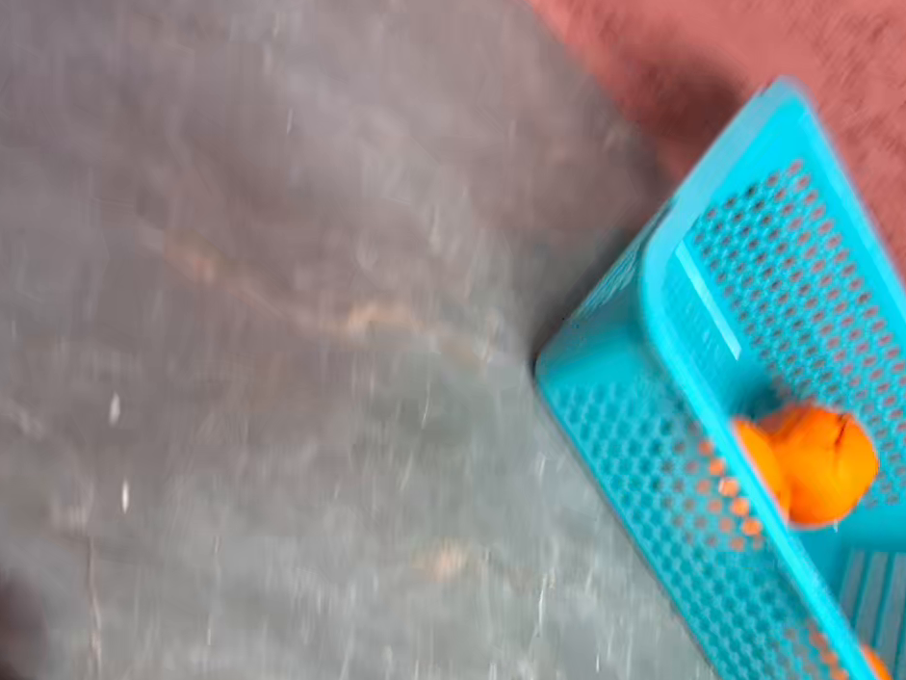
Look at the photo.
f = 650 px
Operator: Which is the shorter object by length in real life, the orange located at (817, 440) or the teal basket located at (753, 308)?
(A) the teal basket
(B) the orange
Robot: B
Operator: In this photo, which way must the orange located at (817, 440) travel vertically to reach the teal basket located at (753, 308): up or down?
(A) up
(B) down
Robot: A
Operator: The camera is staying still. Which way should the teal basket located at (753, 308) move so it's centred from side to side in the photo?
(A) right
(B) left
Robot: B
